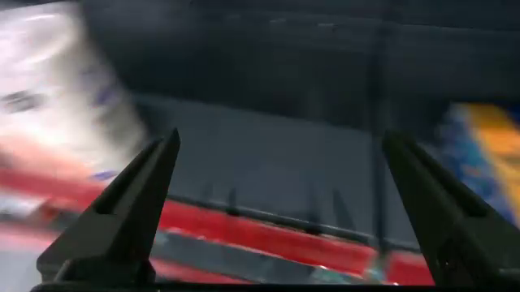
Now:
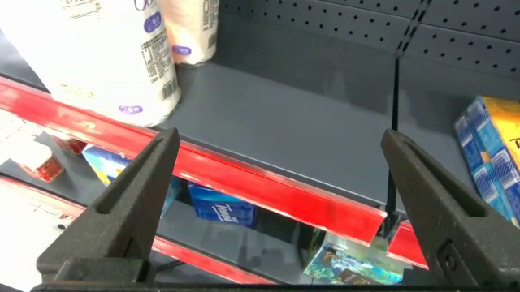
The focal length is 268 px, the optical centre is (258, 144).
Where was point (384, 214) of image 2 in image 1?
[372, 250]
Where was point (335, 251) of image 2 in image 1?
hidden
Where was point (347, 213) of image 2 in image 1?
[336, 251]
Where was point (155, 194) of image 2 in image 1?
on the gripper
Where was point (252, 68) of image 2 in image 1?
[224, 98]
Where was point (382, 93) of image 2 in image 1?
[360, 105]
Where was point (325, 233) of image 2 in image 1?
hidden
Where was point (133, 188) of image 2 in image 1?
on the gripper
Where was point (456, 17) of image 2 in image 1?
[427, 13]
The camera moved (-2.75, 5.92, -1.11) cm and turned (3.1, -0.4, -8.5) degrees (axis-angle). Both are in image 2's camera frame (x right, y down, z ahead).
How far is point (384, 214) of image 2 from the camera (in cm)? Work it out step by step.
In image 1: (372, 250)
Lens distortion: small
Corrected for the turn = (372, 250) rotated by (-3.1, 0.4, 8.5) degrees = (359, 284)
Parallax in y = 284 − 214 = 70 px
Pixels from centre = 284 − 144 = 140 px
Depth = (focal length × move down − pixels from centre × move ahead) ÷ parallax = (268 × 5.92 − 140 × (-1.11)) ÷ 70 = (1586.56 − (-155.4)) ÷ 70 = 1741.96 ÷ 70 = 24.9 cm
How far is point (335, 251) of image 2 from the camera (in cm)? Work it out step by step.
In image 1: hidden, so can't triangulate
Depth ≈ 45.4 cm
